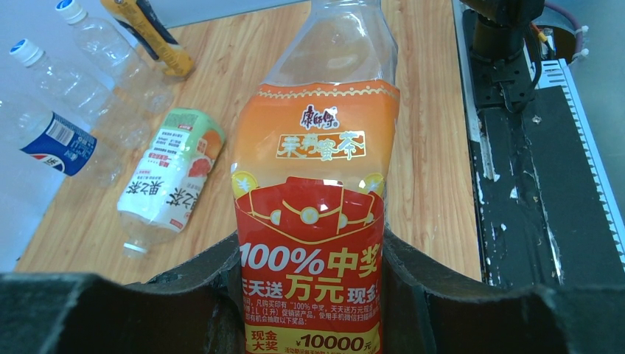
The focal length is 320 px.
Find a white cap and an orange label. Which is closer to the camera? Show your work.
White cap: pixel (26, 51), depth ≈ 42.1 cm
Orange label: pixel (313, 144), depth ≈ 8.3 cm
Comparison: 8.3 < 42.1
Closer to the camera: orange label
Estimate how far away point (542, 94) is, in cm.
40.7
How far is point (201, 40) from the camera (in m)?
0.695
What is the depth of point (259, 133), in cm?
8.7
